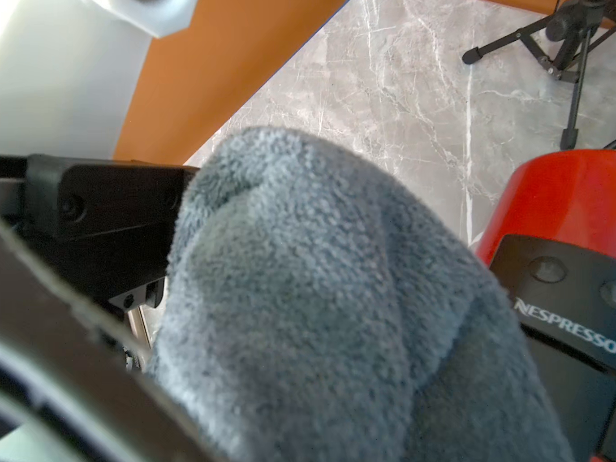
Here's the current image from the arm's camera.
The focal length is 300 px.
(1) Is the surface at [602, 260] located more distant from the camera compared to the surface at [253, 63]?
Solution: no
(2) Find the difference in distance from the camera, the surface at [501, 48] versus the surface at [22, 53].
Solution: 39.3cm
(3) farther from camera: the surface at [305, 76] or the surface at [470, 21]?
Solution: the surface at [305, 76]
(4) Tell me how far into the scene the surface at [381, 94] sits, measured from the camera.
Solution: 49.4cm
